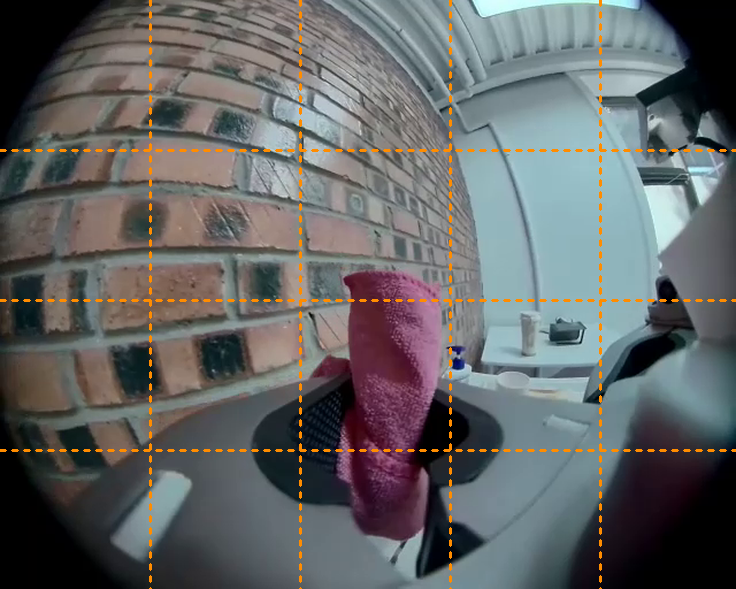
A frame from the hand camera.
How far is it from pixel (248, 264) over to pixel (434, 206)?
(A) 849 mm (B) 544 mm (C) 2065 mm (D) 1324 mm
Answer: (B) 544 mm
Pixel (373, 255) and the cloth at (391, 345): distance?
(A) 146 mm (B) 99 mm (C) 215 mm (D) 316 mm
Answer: (C) 215 mm
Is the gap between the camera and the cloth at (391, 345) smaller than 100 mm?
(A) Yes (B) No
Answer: (A) Yes
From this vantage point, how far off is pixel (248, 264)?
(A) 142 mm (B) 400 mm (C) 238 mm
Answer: (A) 142 mm
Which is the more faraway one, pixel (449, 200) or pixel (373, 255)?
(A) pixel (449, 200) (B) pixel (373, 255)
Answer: (A) pixel (449, 200)
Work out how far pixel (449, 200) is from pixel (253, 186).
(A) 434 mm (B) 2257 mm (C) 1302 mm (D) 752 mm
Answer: (D) 752 mm
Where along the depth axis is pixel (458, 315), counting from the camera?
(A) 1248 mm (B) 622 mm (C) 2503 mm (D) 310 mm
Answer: (B) 622 mm
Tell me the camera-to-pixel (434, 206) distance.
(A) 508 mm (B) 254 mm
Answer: (A) 508 mm
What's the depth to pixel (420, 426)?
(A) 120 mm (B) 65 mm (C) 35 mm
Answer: (B) 65 mm
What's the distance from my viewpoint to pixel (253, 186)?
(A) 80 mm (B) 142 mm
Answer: (B) 142 mm
